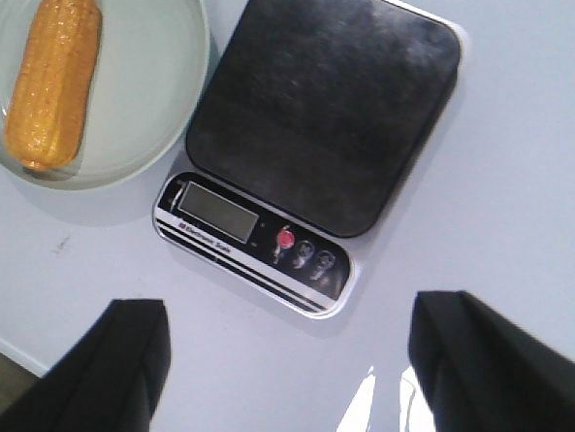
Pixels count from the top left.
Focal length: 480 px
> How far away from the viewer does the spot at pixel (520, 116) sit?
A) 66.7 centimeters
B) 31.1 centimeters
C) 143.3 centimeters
B
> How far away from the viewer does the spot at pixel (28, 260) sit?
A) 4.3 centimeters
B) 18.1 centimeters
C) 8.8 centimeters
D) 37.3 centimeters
D
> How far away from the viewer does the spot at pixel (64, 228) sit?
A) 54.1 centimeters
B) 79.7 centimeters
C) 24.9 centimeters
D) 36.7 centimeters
D
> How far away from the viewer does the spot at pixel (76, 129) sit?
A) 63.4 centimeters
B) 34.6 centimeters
B
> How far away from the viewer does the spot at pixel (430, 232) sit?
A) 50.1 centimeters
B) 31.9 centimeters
B
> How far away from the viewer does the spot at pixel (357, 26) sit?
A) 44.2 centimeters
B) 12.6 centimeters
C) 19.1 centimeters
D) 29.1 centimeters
D
